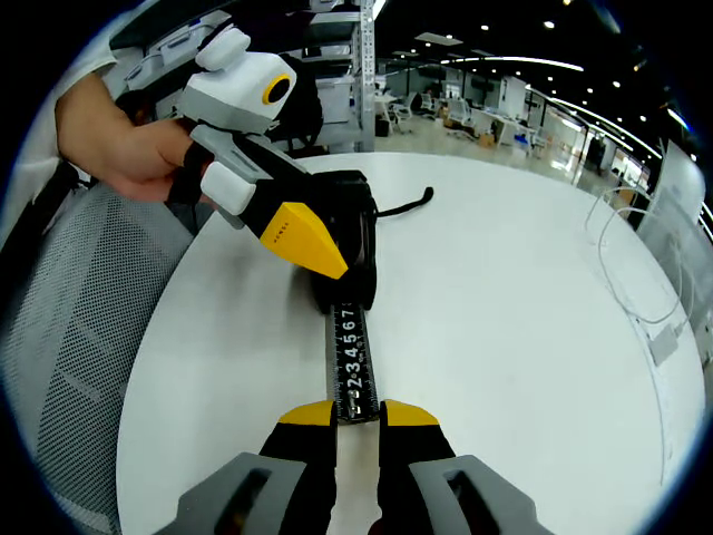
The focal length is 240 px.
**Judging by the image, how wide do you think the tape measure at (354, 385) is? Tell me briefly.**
About 2.0 cm across.

